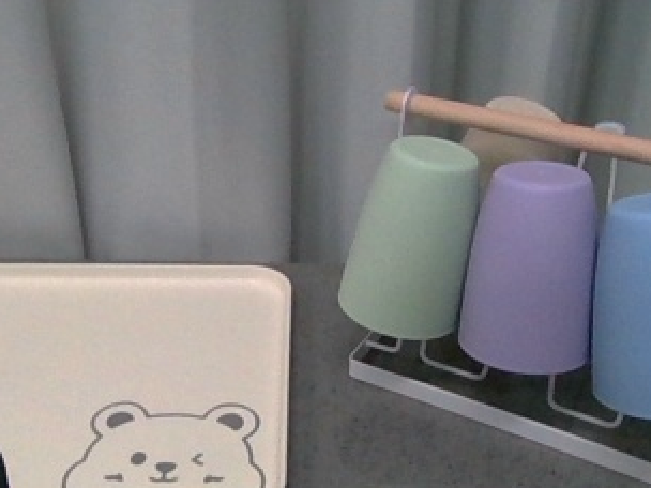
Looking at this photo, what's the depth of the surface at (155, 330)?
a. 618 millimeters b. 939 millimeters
a
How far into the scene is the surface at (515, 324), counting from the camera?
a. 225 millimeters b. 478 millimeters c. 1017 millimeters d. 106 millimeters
b
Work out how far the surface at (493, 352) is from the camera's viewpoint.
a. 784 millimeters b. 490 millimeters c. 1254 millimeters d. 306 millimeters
b
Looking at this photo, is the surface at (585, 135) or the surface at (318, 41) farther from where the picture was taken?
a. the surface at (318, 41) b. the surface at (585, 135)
a
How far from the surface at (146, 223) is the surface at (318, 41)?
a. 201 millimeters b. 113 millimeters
a
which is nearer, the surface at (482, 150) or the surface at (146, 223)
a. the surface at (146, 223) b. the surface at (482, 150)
b
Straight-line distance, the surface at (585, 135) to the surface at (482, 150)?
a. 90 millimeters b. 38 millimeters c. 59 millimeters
c
